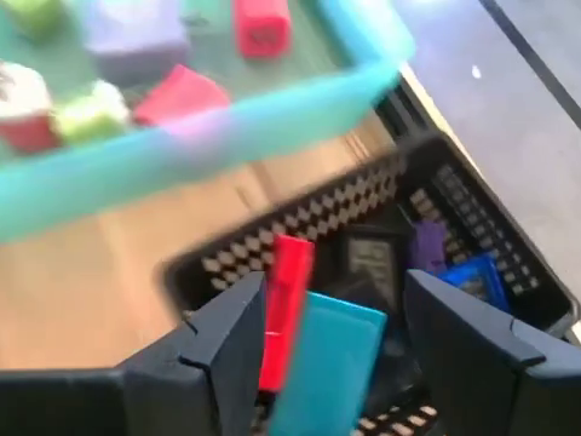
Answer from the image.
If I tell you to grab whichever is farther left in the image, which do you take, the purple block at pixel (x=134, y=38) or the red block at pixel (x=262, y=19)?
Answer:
the purple block
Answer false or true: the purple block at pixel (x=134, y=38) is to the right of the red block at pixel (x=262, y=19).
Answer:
false
